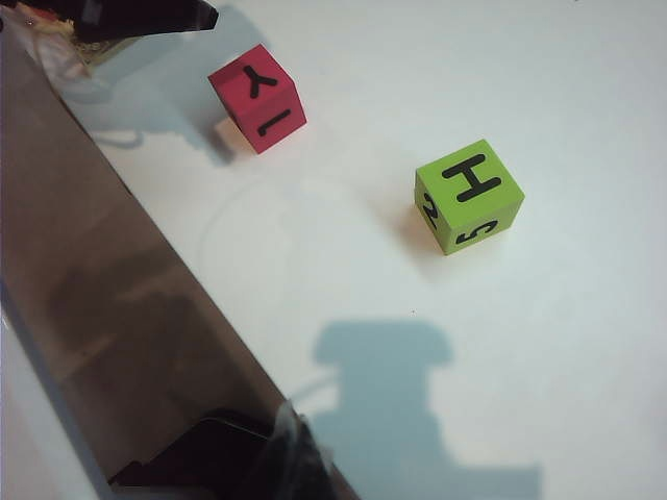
Q: Work out how far the brown partition panel at 116,314 is from the camera's viewpoint. I need it in m.
A: 1.186 meters.
Q: Distance of the surface at 337,133 relative to the brown partition panel at 116,314, in m?
A: 0.999 meters.
Q: Going by depth from the camera, is the surface at 72,125 the nearer one relative to the surface at 337,133? (Y/N)
A: N.
Q: Which of the surface at 497,116 and the surface at 420,453 is at the greater distance from the camera?
A: The surface at 497,116.
Q: Tell me the distance from the viewpoint to the surface at 493,233. I need it in m.
A: 0.342 meters.
